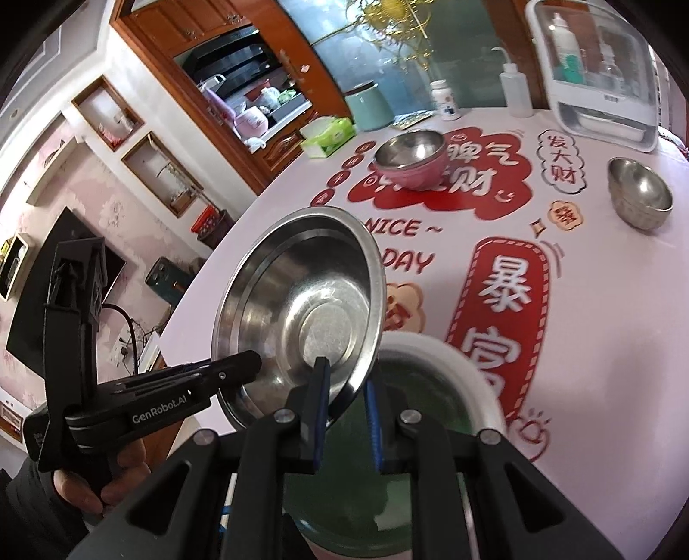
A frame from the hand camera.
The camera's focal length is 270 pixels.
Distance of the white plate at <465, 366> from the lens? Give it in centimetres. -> 19.7 centimetres
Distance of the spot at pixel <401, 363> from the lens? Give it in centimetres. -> 22.6 centimetres
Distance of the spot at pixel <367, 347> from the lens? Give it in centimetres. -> 10.9 centimetres
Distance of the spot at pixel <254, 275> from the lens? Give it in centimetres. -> 20.3 centimetres
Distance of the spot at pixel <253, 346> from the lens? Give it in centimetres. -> 20.2 centimetres
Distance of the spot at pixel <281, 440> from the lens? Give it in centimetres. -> 7.2 centimetres
